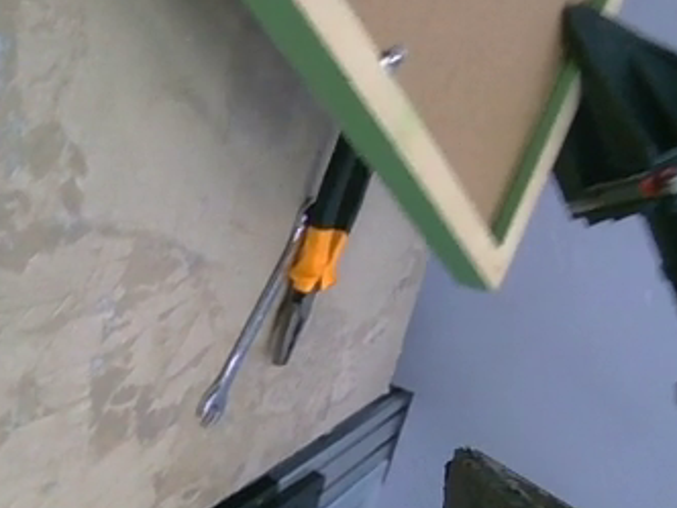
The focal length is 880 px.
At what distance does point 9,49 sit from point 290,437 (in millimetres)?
386

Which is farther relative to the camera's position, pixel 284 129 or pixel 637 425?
pixel 637 425

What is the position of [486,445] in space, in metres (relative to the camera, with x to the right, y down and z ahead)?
(0.134, 0.178, 0.824)

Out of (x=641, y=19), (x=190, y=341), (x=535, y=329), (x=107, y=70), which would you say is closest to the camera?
(x=107, y=70)

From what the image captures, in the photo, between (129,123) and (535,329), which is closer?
(129,123)

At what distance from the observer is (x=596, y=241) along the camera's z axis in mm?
773

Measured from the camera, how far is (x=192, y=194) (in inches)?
14.58

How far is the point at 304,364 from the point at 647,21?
0.409 meters

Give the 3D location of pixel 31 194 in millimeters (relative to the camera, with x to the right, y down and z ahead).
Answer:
(-101, -19, 279)

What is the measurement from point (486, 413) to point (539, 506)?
726 mm

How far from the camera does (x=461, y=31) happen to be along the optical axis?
0.352 m

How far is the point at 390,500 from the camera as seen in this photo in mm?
864

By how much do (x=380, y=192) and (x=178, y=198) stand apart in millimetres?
245

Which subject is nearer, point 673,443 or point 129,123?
point 129,123

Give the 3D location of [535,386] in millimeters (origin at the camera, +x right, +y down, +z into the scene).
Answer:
(172, 119, 801)

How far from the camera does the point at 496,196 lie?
39.9 centimetres

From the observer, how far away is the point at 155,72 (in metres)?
0.321

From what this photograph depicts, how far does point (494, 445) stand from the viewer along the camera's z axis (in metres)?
0.821

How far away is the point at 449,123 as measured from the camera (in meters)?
0.355

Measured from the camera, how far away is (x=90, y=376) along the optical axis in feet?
1.122

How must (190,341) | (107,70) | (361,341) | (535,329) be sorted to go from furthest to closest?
(535,329) > (361,341) > (190,341) > (107,70)

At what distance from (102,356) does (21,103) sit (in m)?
0.121

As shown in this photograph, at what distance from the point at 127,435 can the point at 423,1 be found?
0.722ft
